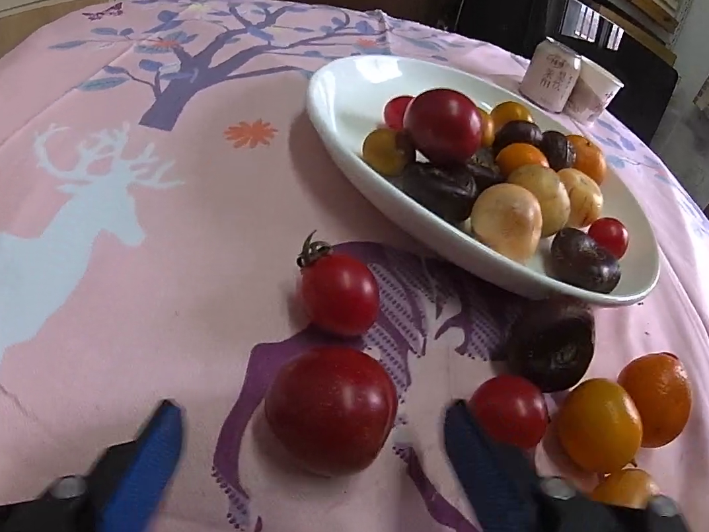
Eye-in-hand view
(1) In this wrist-camera image, is the dark brown fruit located at [554, 145] closer to the camera than the red fruit located at [330, 408] or farther from it?
Solution: Farther.
(2) Which horizontal direction in the frame leads the red fruit located at [330, 408] to the dark wrinkled fruit located at [583, 264]?
Solution: Right.
(3) To be at the red fruit located at [330, 408], must the dark wrinkled fruit located at [583, 264] go farther from the camera or closer to it?
Solution: Closer.
(4) If the robot picked up the dark brown fruit located at [554, 145], would it need to carry it left or right to reach the red fruit located at [330, 408]?
Solution: Left.
(5) Is the red fruit located at [330, 408] narrow enough for gripper fingers that max out at 15 mm? True or false?
Solution: False.
(6) Should the red fruit located at [330, 408] go down or up in the frame in order to reach the dark wrinkled fruit located at [583, 264]?
Solution: Up.
(7) Determine whether the dark brown fruit located at [554, 145] is down or up from the red fruit located at [330, 408] in the image.
Solution: Up.
